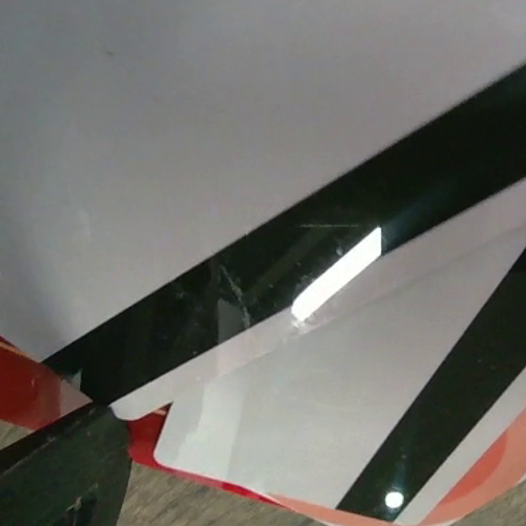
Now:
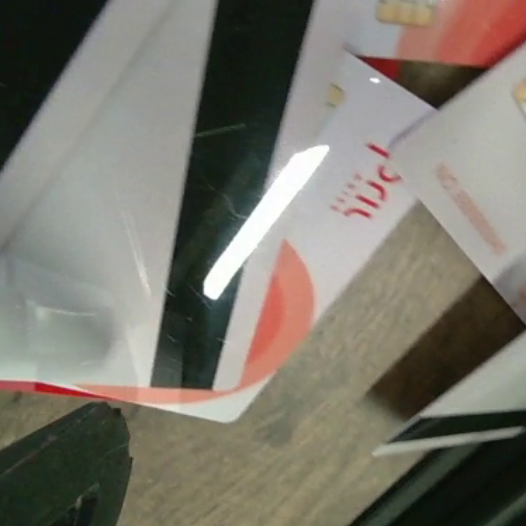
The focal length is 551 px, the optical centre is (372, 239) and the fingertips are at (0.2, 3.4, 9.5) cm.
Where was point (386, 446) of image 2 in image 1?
out of view
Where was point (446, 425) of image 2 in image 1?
out of view
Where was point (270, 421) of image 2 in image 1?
out of view
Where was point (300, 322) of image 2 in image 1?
[509, 477]
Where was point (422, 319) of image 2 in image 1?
out of view
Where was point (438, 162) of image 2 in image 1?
out of view
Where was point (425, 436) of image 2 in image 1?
out of view
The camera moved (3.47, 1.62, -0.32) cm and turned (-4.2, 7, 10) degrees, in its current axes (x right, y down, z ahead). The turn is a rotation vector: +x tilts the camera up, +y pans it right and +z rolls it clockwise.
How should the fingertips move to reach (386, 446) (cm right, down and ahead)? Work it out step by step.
In image 1: out of view, so can't triangulate
Estimated depth ≈ 13.2 cm
Right of the camera = (x - centre x) × depth / focal length = (386 - 372) × 13.2 / 551 = 0.3 cm
Down from the camera = (y - centre y) × depth / focal length = (446 - 239) × 13.2 / 551 = 5.0 cm
Offset = (right, down, depth) - fingertips = (0.3, 5.0, 13.2) - (0.2, 3.4, 9.5) = (0.1, 1.6, 3.7) cm
Between the fingers? no
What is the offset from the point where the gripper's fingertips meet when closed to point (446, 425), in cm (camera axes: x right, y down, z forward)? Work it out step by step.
In image 1: out of view, so can't triangulate
Estimated depth ≈ 13.7 cm
Right of the camera = (x - centre x) × depth / focal length = (446 - 372) × 13.7 / 551 = 1.8 cm
Down from the camera = (y - centre y) × depth / focal length = (425 - 239) × 13.7 / 551 = 4.6 cm
Offset = (right, down, depth) - fingertips = (1.8, 4.6, 13.7) - (0.2, 3.4, 9.5) = (1.6, 1.2, 4.2) cm
Between the fingers? no
